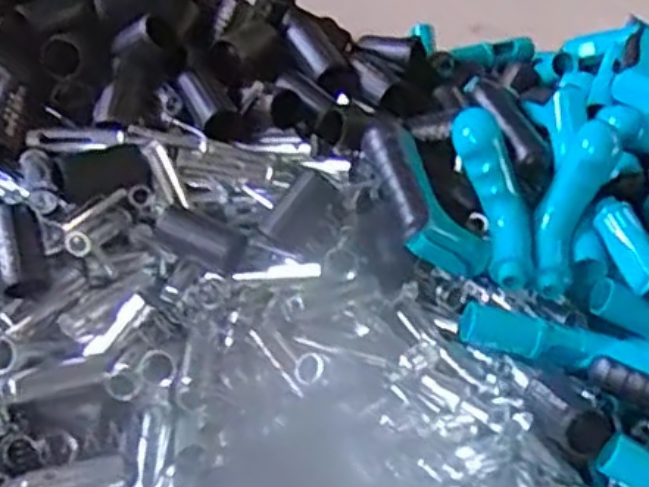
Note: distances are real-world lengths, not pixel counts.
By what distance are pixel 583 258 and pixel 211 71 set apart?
0.348 metres

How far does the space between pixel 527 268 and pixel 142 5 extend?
14.91 inches

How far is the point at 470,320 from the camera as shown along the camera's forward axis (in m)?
0.635

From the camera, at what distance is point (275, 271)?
0.628 m

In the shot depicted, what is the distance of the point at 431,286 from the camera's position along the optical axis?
0.676m

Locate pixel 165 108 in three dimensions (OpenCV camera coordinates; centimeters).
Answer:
(-13.0, -11.1, 70.8)

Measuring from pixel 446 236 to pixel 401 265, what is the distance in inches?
1.65

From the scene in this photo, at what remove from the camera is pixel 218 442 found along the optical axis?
23.14 inches

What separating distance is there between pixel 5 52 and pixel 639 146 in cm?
52.4

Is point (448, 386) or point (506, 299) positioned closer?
point (448, 386)

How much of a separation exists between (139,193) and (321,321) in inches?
7.21

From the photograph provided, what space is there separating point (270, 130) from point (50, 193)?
7.55 inches

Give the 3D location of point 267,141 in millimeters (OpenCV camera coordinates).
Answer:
(-48, -85, 718)

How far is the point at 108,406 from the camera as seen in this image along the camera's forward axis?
0.594 m

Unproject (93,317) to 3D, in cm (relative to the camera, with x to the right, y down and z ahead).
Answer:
(-16.3, 5.2, 61.6)

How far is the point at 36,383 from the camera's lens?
23.30 inches

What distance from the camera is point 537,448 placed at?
58.6 centimetres

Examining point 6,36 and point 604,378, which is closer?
point 604,378

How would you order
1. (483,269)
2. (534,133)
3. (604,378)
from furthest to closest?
(534,133) > (483,269) > (604,378)

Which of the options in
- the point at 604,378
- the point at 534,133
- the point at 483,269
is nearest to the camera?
the point at 604,378

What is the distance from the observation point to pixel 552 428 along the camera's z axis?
55.5 cm

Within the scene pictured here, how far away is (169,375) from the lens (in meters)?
0.591

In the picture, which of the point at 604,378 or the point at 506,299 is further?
the point at 506,299
